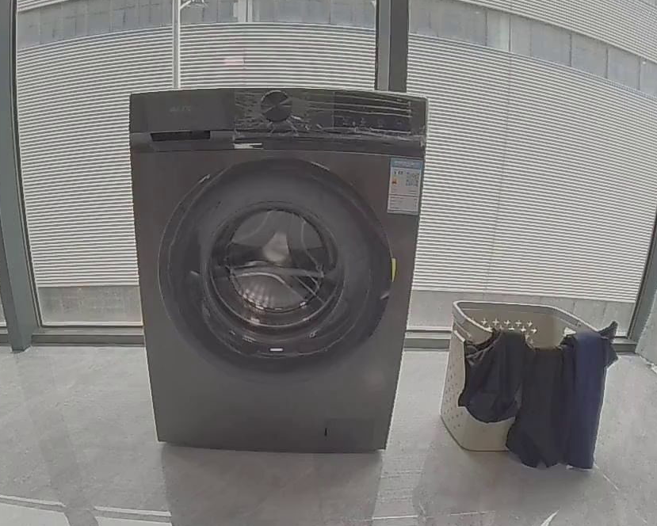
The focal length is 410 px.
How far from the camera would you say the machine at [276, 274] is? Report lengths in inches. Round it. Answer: About 34 in.
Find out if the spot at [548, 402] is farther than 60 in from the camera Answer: No.
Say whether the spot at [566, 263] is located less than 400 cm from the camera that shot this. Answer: Yes.
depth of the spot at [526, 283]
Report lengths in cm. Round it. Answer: About 180 cm.
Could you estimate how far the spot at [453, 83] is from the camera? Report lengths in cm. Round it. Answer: About 159 cm.
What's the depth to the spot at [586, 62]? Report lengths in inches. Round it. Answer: About 64 in.
